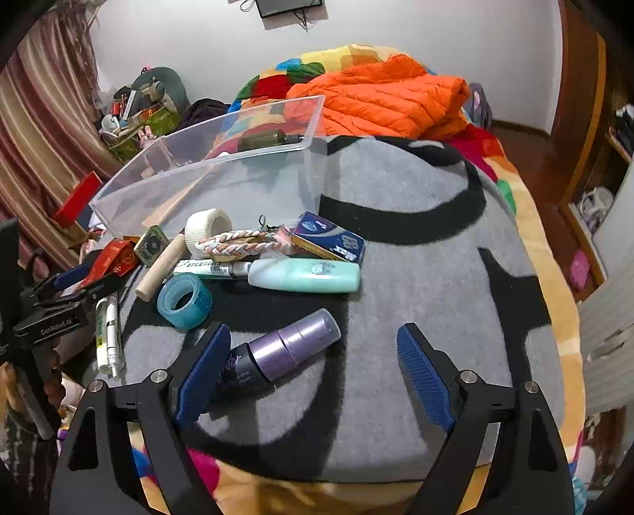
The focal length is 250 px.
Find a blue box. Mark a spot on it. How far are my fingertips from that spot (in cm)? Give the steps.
Where the fingertips would meet: at (313, 330), depth ≈ 12.9 cm
Blue box: at (329, 238), depth ≈ 16.4 cm
Ahead = object depth - fingertip depth = 16.4 - 12.9 = 3.5 cm
Right of the fingertips ≈ 1.1 cm
Down from the fingertips ≈ -5.3 cm
Total distance = √(ahead² + right² + down²) = √(3.5² + 1.1² + (-5.3)²) = 6.4 cm
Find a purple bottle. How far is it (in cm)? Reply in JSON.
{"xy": [285, 349], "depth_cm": 11.5}
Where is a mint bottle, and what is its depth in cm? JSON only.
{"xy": [305, 277], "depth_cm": 14.8}
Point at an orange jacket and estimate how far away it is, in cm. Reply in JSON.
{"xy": [380, 99], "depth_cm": 41.9}
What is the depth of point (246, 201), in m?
0.182
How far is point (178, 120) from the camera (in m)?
1.427
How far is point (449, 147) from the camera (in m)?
0.263
